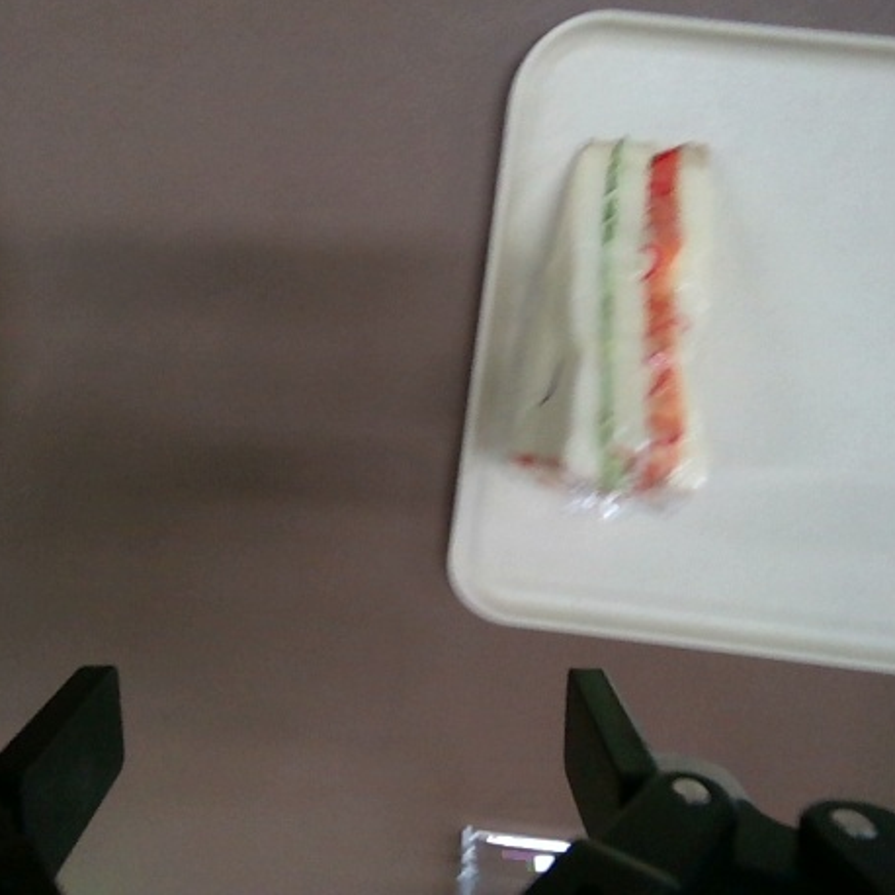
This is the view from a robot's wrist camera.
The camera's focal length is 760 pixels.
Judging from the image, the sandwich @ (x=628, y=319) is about 5.5 inches long.
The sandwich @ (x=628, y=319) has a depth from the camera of 10.9 inches.
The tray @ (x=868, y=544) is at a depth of 13.8 inches.
